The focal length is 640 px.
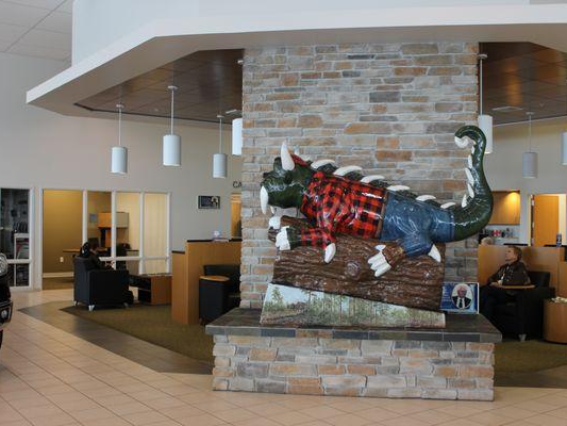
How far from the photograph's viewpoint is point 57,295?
39.5 ft

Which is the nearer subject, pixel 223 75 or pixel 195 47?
pixel 195 47

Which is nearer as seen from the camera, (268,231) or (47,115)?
(268,231)

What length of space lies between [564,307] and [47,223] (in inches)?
512

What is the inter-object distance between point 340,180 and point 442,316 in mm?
1324

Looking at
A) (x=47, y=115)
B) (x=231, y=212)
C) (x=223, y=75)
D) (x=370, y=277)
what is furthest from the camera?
(x=231, y=212)

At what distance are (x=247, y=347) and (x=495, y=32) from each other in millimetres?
3264

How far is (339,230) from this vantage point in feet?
16.7

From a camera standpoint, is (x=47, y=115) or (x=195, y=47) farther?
(x=47, y=115)

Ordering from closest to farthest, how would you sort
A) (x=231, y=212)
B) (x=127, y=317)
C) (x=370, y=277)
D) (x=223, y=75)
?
(x=370, y=277) < (x=223, y=75) < (x=127, y=317) < (x=231, y=212)

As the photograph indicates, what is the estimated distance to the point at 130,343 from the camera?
7311mm

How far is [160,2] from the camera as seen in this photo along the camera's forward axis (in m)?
6.11

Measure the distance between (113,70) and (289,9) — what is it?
223cm

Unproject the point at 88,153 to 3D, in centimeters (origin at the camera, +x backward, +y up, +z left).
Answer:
(-1349, 123, 405)

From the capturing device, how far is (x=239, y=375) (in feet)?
16.7

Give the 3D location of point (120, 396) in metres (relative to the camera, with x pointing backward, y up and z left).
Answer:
(-5.06, -1.43, 1.27)

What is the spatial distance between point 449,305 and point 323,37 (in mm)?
2525

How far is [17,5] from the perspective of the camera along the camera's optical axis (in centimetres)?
969

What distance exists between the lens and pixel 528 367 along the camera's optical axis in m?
6.29

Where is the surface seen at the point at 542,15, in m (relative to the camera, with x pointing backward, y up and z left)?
(-4.99, 1.54, -2.02)

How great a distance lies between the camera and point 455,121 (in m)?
5.53

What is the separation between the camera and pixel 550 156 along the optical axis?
502 inches

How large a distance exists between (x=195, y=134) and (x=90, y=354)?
30.1ft
